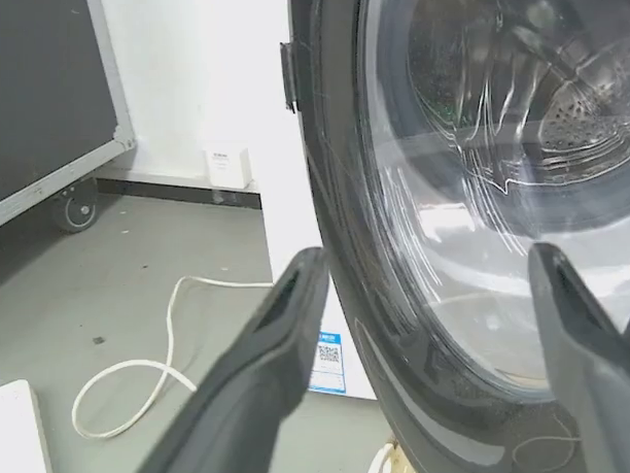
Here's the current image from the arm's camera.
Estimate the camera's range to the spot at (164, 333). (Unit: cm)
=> 93.8cm
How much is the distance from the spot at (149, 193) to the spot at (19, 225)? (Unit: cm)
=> 28.8cm
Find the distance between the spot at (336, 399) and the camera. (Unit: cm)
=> 74.0cm
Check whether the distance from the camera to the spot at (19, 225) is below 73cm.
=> nope
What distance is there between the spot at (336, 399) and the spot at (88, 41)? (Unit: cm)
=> 91.7cm
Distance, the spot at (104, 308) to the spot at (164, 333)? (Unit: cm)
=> 15.2cm
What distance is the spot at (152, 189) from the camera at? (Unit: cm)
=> 139.8cm
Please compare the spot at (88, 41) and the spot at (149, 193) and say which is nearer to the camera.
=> the spot at (88, 41)
